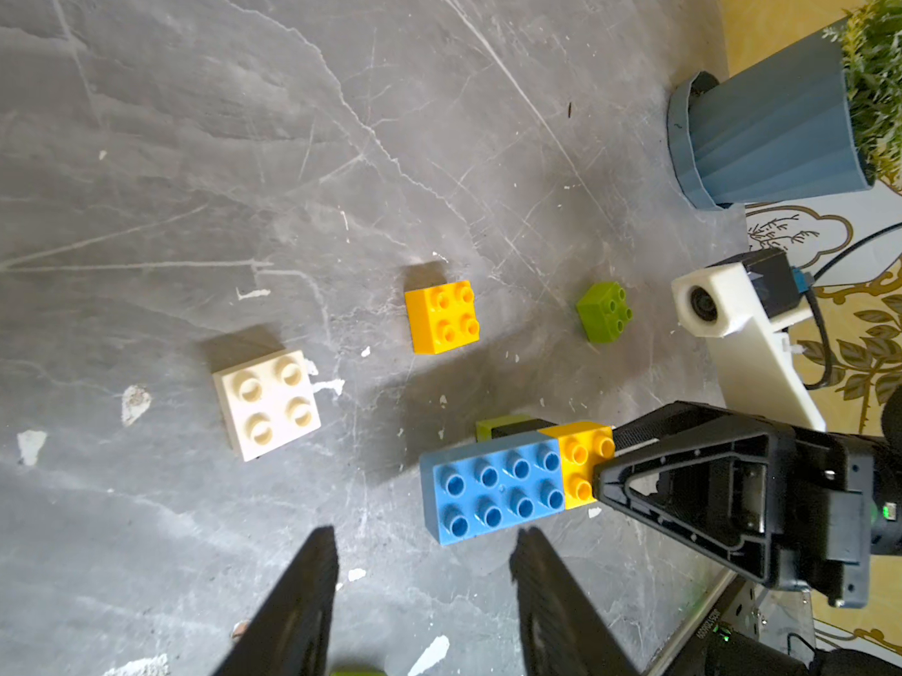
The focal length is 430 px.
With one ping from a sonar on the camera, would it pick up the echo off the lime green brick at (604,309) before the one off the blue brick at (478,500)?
no
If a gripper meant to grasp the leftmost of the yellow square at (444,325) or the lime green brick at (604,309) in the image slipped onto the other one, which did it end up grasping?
the lime green brick
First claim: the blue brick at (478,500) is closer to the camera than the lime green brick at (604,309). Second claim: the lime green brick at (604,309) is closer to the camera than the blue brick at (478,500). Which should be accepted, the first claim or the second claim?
the first claim
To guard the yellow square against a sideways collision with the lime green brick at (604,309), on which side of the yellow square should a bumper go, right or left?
right
